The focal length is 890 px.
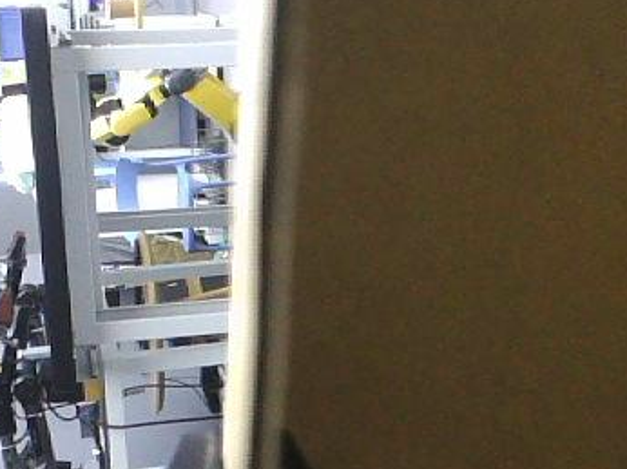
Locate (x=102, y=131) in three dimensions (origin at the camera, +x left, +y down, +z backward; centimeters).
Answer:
(78.8, -38.8, -330.4)

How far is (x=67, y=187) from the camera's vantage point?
1.702 meters

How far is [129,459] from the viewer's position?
2.284 m

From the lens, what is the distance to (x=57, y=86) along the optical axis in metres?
1.625

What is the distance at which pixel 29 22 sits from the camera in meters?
1.575

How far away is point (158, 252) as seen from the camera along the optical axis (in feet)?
12.006

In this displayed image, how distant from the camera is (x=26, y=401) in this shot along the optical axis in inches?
79.01

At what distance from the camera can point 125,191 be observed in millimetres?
4517

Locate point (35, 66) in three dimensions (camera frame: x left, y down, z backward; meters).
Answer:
(0.503, -0.306, -1.596)

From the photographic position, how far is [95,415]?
7.319ft

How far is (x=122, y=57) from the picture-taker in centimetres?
168.0
